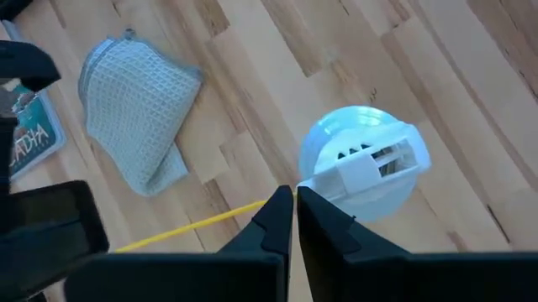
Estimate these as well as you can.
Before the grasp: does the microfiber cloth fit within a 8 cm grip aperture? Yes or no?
no
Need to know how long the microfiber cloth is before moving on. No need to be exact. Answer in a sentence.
It's 17 cm long.
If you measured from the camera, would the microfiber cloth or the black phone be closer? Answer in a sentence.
The black phone is closer to the camera.
